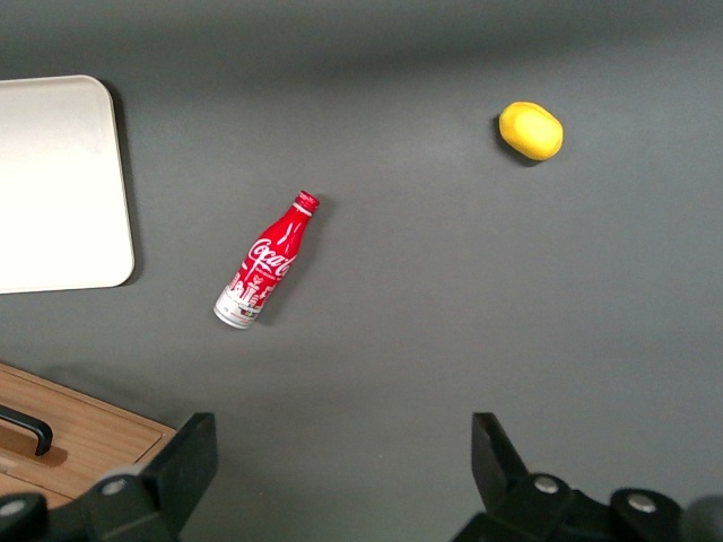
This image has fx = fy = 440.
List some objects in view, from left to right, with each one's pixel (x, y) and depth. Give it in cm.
white tray: [64, 224], 56.4 cm
wooden drawer box: [92, 438], 53.6 cm
red coca-cola bottle: [272, 254], 53.3 cm
yellow lemon: [528, 127], 50.7 cm

